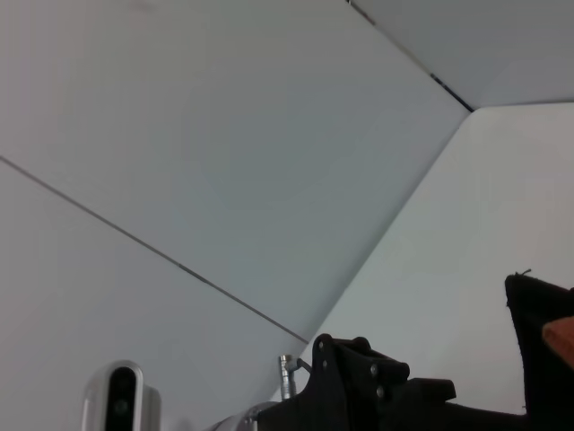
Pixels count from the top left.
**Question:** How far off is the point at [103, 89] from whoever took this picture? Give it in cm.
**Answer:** 63 cm

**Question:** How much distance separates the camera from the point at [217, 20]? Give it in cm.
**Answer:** 65 cm

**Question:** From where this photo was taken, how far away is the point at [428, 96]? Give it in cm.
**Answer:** 75 cm

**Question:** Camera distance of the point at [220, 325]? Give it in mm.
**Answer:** 726 mm

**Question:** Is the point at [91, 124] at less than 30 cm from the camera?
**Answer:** No

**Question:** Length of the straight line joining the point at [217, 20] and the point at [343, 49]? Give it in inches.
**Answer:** 6 in

